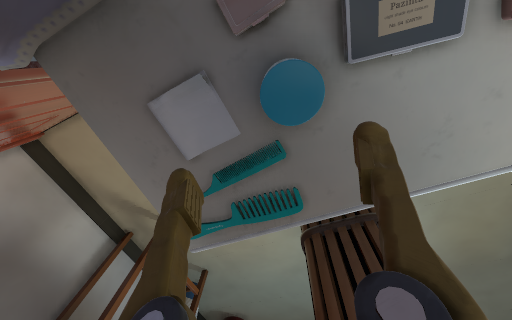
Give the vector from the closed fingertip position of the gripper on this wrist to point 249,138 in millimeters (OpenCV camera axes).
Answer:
(-18, -31, 133)

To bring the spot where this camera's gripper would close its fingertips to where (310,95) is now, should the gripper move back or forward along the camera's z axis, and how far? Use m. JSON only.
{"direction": "forward", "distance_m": 0.057}

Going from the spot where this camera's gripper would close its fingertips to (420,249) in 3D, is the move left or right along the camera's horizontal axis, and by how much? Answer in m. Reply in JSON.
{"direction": "right", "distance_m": 0.035}

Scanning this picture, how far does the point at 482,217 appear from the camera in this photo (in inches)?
46.69

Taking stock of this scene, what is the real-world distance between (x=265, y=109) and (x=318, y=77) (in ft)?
0.180

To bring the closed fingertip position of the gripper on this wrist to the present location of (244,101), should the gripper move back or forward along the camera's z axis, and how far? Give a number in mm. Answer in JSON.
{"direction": "forward", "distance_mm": 112}

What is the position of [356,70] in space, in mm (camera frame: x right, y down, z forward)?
(107, -96, 223)

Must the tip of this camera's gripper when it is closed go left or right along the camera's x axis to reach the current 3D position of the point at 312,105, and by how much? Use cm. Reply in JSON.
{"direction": "right", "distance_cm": 4.4}

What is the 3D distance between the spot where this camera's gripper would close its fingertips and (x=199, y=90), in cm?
15.4

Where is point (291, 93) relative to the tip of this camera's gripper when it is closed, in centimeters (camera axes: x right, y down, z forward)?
(2.4, -6.5, 5.7)

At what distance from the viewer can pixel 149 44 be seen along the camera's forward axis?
227 mm

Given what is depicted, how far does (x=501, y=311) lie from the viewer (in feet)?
5.079

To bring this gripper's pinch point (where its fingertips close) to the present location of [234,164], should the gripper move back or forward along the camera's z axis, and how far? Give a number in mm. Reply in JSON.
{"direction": "forward", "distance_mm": 148}

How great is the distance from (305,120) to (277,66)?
0.056 m

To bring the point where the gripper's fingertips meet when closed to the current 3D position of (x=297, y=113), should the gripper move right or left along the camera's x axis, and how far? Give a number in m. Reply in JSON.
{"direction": "right", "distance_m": 0.031}

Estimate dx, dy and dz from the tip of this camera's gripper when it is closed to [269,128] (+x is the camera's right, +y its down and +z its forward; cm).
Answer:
(0.8, -4.2, 12.4)

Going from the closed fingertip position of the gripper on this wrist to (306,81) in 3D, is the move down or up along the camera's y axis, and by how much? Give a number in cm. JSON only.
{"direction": "up", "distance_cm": 7.4}

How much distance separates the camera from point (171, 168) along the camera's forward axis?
0.298 m

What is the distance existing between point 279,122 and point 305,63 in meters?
0.057

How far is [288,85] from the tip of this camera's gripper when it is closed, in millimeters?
92
